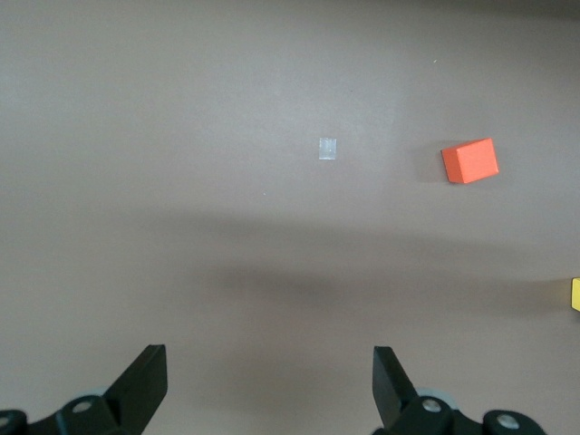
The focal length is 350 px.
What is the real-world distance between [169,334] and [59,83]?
402 mm

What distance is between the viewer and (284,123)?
1.654 feet

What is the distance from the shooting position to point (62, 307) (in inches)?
21.39

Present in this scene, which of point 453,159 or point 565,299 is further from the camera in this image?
point 565,299

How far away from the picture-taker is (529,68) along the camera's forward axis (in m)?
0.496

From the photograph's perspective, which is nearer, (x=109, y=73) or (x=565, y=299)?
(x=109, y=73)

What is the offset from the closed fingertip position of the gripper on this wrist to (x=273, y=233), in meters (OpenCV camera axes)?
(-0.019, -0.044, 0.364)

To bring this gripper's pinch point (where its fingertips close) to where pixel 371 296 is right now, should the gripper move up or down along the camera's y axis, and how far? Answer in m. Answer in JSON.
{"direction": "down", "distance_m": 0.055}

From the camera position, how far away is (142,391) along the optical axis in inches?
4.97

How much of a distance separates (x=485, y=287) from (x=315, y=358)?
28.8cm

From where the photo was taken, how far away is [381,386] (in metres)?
0.139

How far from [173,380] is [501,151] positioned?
617 mm

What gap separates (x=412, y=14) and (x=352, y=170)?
22.9 centimetres

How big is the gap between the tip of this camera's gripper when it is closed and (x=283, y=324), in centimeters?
39.9

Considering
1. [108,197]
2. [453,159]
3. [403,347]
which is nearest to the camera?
[453,159]

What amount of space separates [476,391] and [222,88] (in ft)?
2.033

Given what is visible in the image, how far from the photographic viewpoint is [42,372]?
559mm

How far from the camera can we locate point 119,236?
52.7cm

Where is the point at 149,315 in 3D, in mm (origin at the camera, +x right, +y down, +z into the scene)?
(-225, 148, 547)

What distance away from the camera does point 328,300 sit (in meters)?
0.545

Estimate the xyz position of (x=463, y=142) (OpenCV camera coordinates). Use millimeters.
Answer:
(250, -115, 510)

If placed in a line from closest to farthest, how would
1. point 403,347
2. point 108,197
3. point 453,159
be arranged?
1. point 453,159
2. point 108,197
3. point 403,347

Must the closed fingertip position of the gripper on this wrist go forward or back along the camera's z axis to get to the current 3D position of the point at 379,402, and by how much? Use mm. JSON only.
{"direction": "back", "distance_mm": 27}

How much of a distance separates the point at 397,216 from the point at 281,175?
18.4 cm

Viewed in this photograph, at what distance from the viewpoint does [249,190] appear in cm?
51.8

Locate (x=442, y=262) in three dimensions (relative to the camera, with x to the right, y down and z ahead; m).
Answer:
(0.230, 0.063, 0.538)

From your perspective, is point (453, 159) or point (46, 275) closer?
point (453, 159)
